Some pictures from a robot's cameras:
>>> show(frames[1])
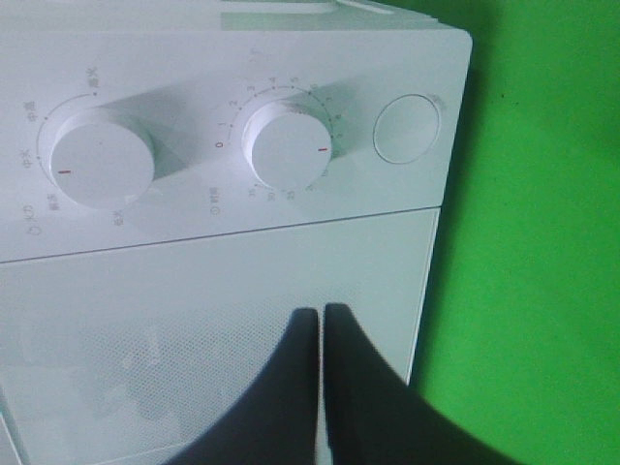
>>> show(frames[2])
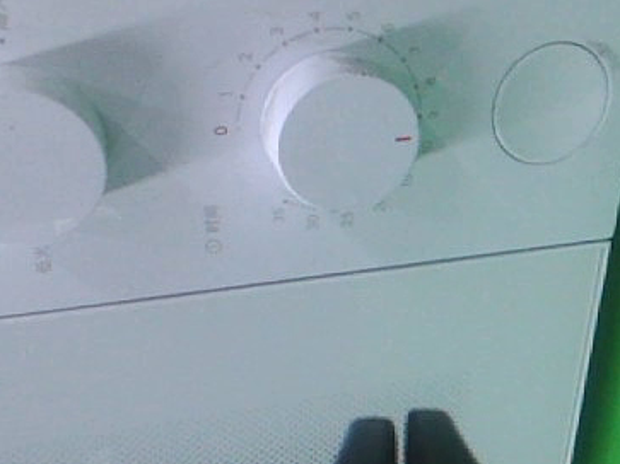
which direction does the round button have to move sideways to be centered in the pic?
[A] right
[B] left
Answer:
B
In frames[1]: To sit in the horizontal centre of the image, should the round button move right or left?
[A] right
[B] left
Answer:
B
